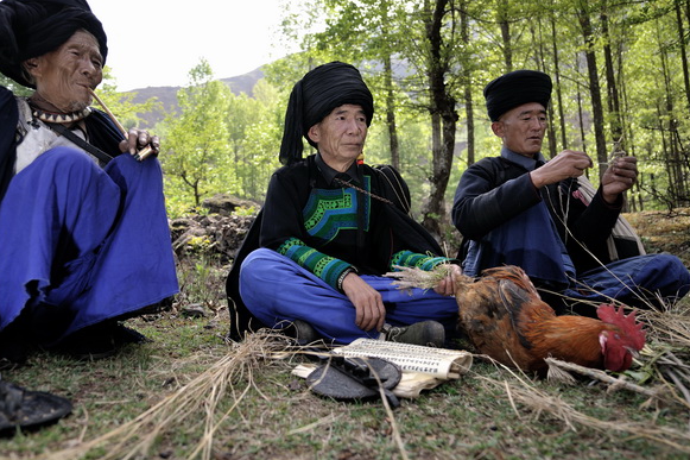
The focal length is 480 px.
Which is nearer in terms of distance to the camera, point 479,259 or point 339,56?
point 479,259

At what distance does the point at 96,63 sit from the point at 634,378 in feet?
9.31

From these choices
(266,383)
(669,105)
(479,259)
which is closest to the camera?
(266,383)

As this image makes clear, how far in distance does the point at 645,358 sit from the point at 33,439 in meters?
2.19

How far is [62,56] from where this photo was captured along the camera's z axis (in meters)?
2.24

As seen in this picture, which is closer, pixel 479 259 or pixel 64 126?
pixel 64 126

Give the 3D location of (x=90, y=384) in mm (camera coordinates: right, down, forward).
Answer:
(-1009, 612, 1808)

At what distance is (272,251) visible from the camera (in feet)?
8.70

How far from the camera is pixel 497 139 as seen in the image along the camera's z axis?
18098 millimetres

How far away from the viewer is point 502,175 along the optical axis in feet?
10.4

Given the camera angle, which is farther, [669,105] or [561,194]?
[669,105]

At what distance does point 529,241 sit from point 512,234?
10cm

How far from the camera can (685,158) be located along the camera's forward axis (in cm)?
512

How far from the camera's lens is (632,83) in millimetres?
18385

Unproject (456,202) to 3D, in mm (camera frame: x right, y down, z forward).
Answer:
(655, -165, 2966)

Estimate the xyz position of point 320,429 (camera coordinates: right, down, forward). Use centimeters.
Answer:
(-9, 65, 157)

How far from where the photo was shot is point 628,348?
1964 millimetres

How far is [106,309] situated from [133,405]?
637 mm

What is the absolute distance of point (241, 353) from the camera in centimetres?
211

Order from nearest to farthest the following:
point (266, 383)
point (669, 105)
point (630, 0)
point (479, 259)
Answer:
point (266, 383) < point (479, 259) < point (630, 0) < point (669, 105)

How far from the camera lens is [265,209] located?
2769 mm

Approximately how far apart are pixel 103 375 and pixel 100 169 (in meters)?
0.96

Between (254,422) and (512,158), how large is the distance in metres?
2.37
